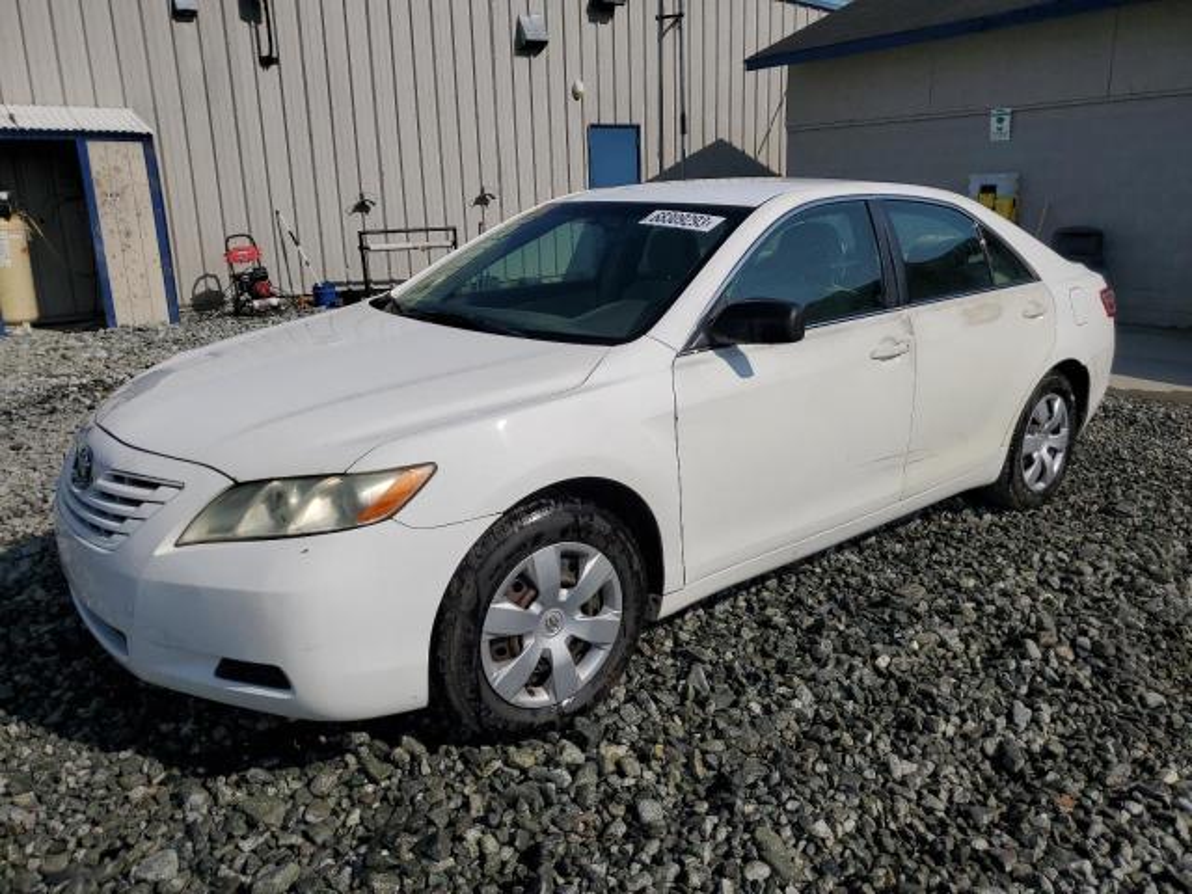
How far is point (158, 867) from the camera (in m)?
2.368
